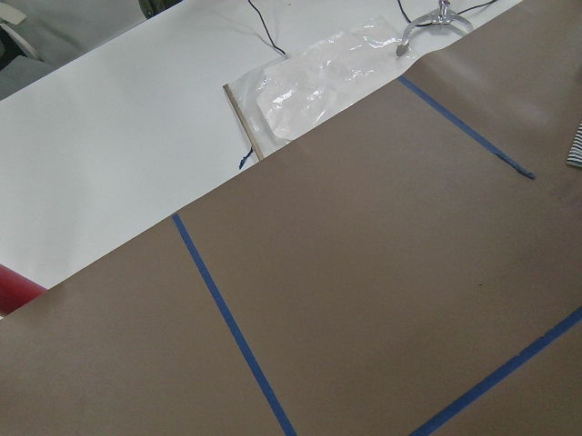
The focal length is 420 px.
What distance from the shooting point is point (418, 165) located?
563 mm

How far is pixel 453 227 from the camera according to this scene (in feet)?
1.67

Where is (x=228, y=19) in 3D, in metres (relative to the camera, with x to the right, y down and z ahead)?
(-0.150, -0.482, 1.011)

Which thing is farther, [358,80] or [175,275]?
[358,80]

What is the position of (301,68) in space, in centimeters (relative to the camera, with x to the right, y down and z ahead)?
(2.0, -30.5, 84.8)

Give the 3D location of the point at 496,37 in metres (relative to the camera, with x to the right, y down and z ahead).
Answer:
(0.319, -0.284, 0.654)

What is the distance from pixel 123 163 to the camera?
0.83m

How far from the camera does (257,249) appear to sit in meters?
0.55

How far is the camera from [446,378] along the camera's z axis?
426mm

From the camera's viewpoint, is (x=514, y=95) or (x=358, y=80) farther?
(x=358, y=80)

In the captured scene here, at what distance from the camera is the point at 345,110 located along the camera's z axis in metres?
0.64

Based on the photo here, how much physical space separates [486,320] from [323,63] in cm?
59.7

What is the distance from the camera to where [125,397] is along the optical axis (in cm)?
48.2

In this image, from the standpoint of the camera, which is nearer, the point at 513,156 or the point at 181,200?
the point at 513,156

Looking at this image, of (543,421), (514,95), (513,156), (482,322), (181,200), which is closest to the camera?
(543,421)

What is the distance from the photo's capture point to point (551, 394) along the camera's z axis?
39.9 centimetres

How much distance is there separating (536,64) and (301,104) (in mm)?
385

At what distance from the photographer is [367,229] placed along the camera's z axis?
0.53 metres

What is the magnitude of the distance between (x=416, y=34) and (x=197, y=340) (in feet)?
2.34

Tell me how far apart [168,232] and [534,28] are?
2.072 feet

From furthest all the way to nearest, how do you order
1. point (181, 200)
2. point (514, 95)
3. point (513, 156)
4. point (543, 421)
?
point (181, 200) > point (514, 95) > point (513, 156) > point (543, 421)

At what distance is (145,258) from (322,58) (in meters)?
0.54

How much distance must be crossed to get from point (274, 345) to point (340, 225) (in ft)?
0.56
